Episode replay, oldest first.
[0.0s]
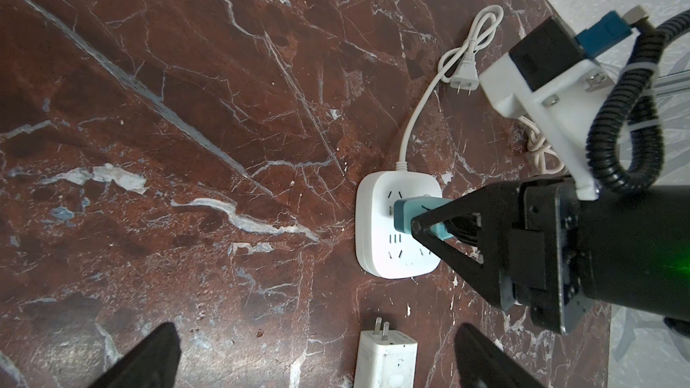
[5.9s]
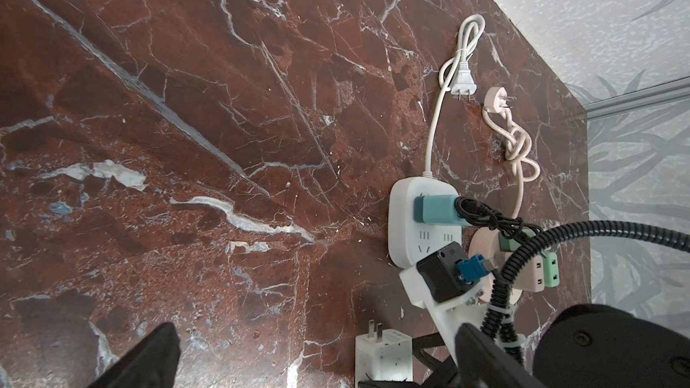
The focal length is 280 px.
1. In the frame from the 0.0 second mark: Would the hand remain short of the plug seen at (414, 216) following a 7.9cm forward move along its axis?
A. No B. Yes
B.
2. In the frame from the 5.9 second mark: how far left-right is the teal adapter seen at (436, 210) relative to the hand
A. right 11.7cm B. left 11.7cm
A.
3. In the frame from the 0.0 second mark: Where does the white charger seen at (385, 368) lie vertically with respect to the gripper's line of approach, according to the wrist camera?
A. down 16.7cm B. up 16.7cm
A.
